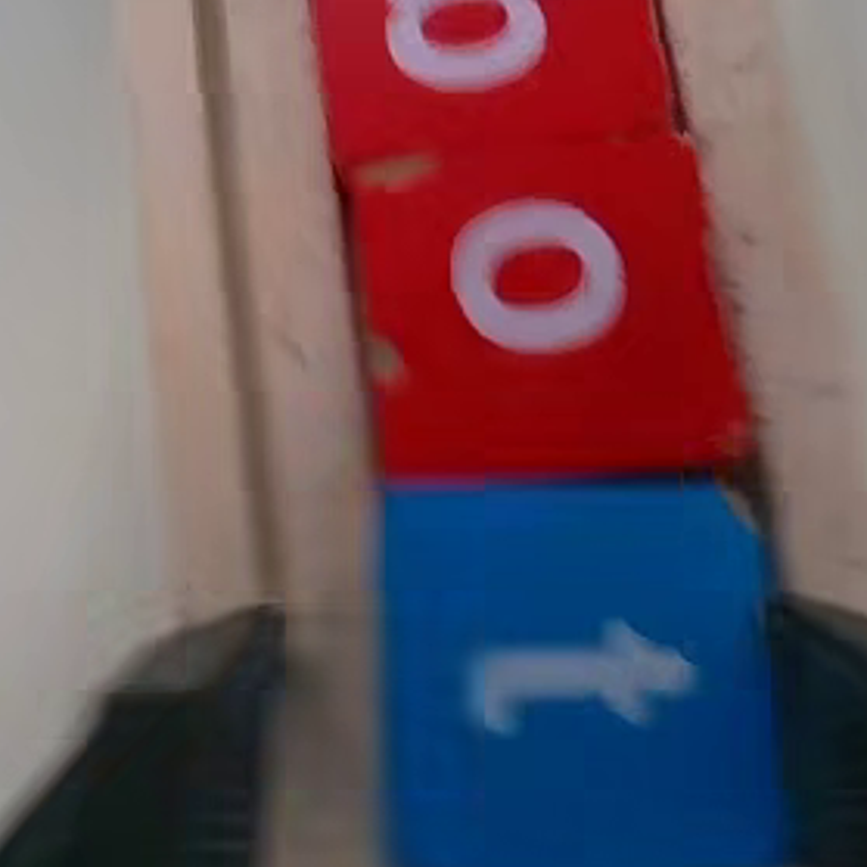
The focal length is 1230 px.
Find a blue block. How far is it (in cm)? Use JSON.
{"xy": [579, 651], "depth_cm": 9.8}
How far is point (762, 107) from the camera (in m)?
0.120
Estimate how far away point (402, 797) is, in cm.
9.9
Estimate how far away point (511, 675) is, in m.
0.098
